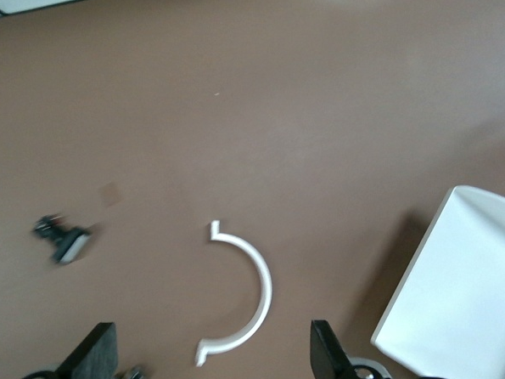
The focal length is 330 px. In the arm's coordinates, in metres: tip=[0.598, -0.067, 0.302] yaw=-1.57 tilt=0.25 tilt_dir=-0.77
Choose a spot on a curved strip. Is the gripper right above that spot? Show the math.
Curved strip: pixel (208, 347)
Spot straight below the gripper: (192, 267)
Offset right in the picture ≈ 0.020 m
Offset up in the picture ≈ -0.107 m
Picture right, in the arm's axes = (cos(yaw), sin(yaw)) = (cos(-1.57), sin(-1.57)) = (0.001, -1.000)
Picture up, in the arm's axes = (-sin(yaw), cos(yaw)) = (1.000, 0.001)
Move = offset right × picture right + offset up × picture up = 0.020 × (0.001, -1.000) + (-0.107) × (1.000, 0.001) = (-0.107, -0.020) m
Goal = tip + move = (0.598, -0.067) + (-0.107, -0.020) = (0.491, -0.087) m
Length of the move = √((-0.107)² + (-0.020)²) = 0.109 m
Lined up (within 0.02 m)? 0.109 ≥ 0.02, so no
